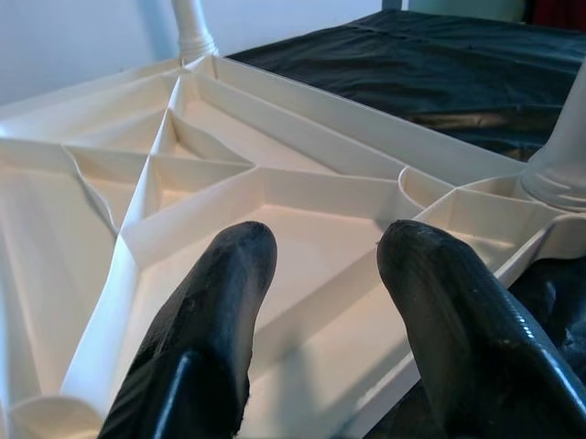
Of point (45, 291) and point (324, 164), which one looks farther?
point (324, 164)

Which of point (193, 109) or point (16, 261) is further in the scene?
point (193, 109)

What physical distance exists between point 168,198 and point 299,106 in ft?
0.537

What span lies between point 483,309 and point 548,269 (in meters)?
0.174

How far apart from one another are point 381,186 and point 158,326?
0.619 ft

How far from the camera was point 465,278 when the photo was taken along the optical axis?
0.066 meters

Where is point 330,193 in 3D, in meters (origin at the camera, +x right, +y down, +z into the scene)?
(0.022, -0.017, 0.243)

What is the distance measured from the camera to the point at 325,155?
293mm

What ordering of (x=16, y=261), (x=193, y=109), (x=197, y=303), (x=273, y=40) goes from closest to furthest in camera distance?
(x=197, y=303), (x=16, y=261), (x=193, y=109), (x=273, y=40)

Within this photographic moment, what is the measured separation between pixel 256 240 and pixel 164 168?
20.8 cm

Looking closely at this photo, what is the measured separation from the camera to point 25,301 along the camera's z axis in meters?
0.200

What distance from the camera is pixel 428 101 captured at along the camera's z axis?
386mm

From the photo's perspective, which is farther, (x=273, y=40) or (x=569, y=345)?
(x=273, y=40)

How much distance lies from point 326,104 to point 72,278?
244 millimetres

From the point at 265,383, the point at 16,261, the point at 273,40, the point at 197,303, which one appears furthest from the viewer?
the point at 273,40

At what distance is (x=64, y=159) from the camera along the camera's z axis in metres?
0.299

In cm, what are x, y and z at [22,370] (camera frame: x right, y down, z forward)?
(-12.0, 6.7, 16.0)

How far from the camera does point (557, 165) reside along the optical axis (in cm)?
19.5

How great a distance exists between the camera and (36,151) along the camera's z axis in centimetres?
30.5

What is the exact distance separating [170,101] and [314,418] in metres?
0.317

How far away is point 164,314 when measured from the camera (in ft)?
0.215

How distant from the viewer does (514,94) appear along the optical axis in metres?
0.379

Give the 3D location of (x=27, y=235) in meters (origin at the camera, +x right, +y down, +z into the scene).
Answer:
(-0.180, 0.011, 0.244)
